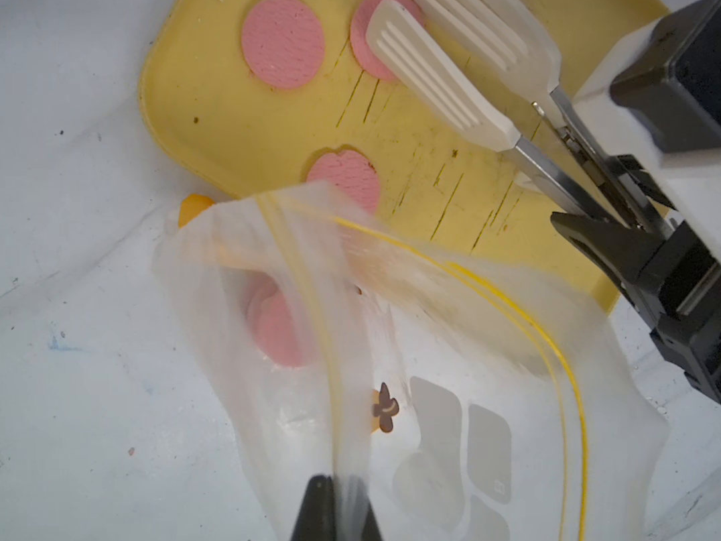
Input: Which has the larger distance to the camera, pixel (678, 437) or pixel (152, 339)?
A. pixel (678, 437) B. pixel (152, 339)
Output: A
Input: Estimate the camera's range to pixel (31, 53).
A. 0.437 m B. 0.196 m C. 0.292 m D. 0.131 m
Output: B
Input: what is distance of pixel (464, 184) to the camera
A. 2.002 m B. 0.530 m C. 1.030 m D. 0.273 m
Output: D
Input: What's the camera's distance to pixel (252, 485)?
A. 0.092 m B. 0.160 m C. 0.482 m D. 0.278 m
Output: D
Input: What's the z-distance of pixel (650, 462) from the camera?
A. 0.076 m B. 0.129 m C. 0.217 m D. 0.366 m
Output: D
Input: Can you tell how far pixel (204, 503) is from the camera?
A. 0.145 m B. 0.271 m
Output: B
Input: how far is pixel (31, 53) from pixel (152, 339) in real life
A. 0.145 m B. 0.272 m
Output: A
